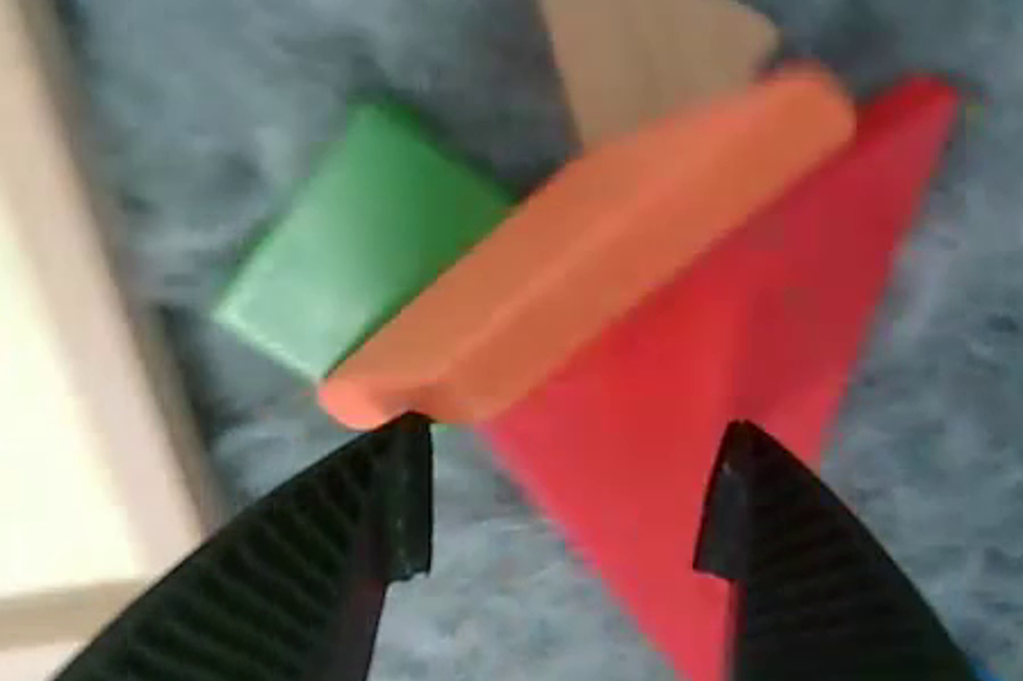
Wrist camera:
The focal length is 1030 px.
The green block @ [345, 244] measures 2.0 centimetres across.
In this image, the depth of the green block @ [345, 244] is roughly 13.0 centimetres.
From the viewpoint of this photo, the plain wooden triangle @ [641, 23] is 12.0 centimetres away.
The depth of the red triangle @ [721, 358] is 13.3 centimetres.
